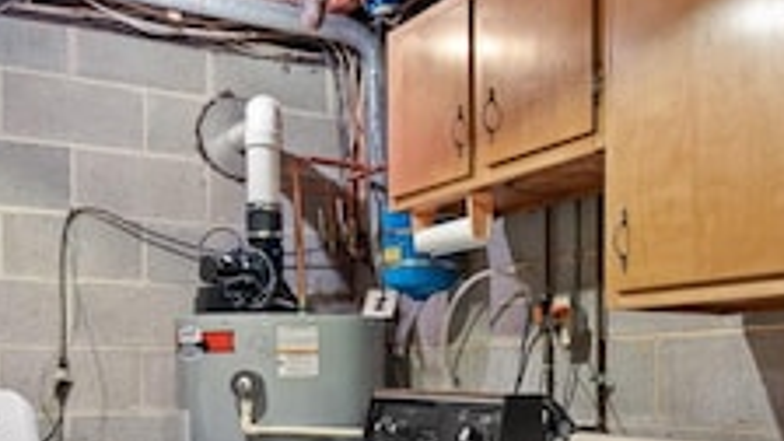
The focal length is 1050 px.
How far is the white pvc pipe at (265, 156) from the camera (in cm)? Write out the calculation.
Endpoints: (261, 94), (265, 205)
Physical span ≈ 34.4 cm
Apparent span = √((265 - 261)² + (205 - 94)²) = 111 px
Distance = focal length · physical span / apparent span = 1050 · 34.4 / 111 = 325.4 cm
